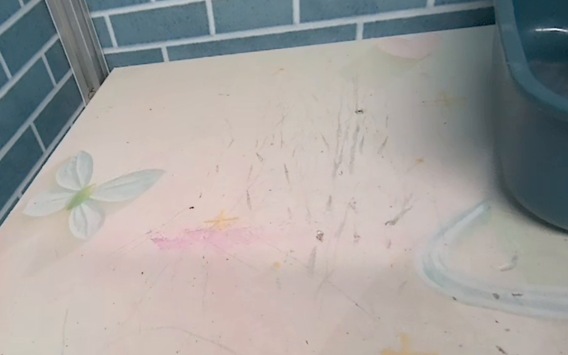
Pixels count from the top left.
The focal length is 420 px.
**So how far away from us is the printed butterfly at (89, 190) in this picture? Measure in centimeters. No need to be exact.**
32

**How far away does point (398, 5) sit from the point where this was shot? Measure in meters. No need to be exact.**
0.48

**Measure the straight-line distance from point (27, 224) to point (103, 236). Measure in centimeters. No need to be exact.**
7

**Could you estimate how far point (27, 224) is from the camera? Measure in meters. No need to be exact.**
0.30

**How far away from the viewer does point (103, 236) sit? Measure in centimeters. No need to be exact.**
28

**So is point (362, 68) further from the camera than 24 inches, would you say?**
No

